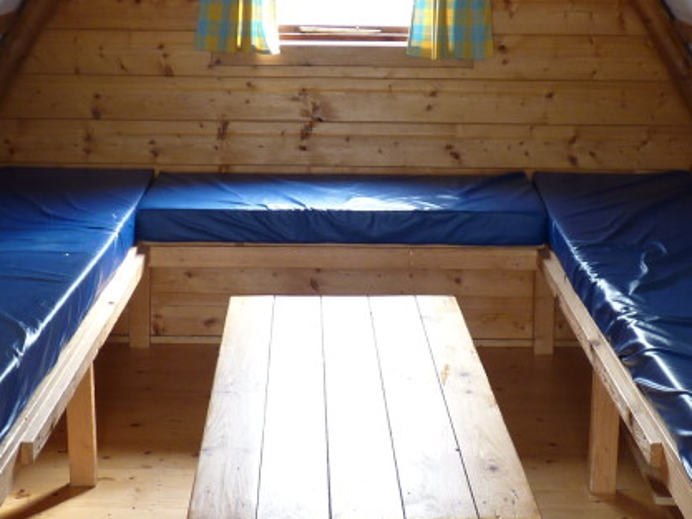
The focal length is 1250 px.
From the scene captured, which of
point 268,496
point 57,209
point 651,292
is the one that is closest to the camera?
point 268,496

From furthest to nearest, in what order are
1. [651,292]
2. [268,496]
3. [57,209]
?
1. [57,209]
2. [651,292]
3. [268,496]

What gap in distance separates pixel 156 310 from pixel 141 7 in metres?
1.11

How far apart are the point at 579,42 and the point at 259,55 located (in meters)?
1.16

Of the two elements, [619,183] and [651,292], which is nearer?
[651,292]

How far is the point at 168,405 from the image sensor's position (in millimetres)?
4100

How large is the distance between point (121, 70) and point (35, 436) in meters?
2.14

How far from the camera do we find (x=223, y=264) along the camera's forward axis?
419 centimetres

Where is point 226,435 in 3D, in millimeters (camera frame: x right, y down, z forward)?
(-249, 366, 2612)

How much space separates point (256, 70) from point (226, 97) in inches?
5.8

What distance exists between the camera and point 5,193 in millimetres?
4179

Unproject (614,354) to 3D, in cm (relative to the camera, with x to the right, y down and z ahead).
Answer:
(67, 23, 310)

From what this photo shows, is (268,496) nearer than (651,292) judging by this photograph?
Yes

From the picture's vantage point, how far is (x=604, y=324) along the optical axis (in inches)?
127

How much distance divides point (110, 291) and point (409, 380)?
1.14 meters

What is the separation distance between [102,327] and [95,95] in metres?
1.40

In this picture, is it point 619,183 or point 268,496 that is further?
point 619,183

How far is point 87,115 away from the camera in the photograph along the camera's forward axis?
4570 millimetres

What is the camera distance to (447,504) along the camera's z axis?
2304mm

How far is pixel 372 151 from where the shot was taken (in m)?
4.65

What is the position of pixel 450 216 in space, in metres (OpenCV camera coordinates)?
(0.35, -0.14, 4.15)

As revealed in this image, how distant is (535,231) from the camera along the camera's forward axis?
13.7 ft

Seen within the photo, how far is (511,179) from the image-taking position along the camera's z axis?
14.9 feet
